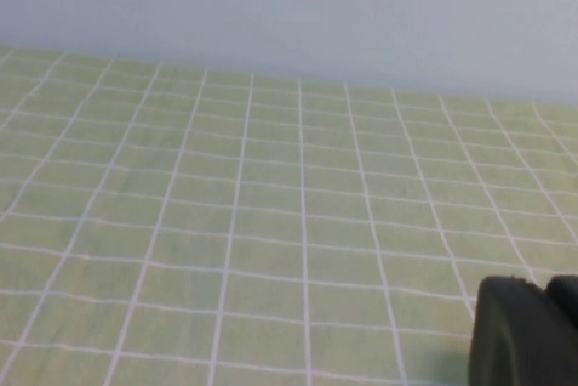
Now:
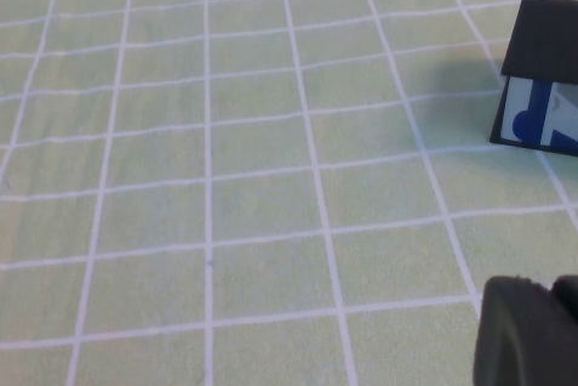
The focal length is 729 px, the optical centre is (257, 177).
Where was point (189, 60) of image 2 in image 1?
[206, 291]
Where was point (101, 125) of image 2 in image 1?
[110, 340]
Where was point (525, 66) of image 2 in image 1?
hidden
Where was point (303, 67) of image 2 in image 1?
[312, 323]
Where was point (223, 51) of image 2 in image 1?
[239, 289]
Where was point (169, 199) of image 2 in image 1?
out of view
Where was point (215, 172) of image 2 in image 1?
out of view
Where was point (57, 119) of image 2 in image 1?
[70, 325]
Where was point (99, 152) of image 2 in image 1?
[104, 369]
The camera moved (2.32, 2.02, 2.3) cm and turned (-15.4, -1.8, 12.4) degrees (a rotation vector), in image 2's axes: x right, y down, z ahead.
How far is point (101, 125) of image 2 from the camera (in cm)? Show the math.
Match in image 1: (110, 340)
Lens distortion: small
Without the rotation = (110, 340) rotated by (15.4, 1.8, -12.4) degrees = (154, 167)
Shift in x = 154 - 101 = 53 px
Pixels from centre = 154 - 257 = -103 px
Depth = (focal length * move right - pixels from centre * move ahead) / shift = (729 * 2.32 - (-103) * 2.3) / 53 = (1691.28 - (-236.9)) / 53 = 1928.18 / 53 = 36.4 cm
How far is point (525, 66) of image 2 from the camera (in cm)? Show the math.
Match in image 1: hidden, so can't triangulate
Depth: about 29.8 cm
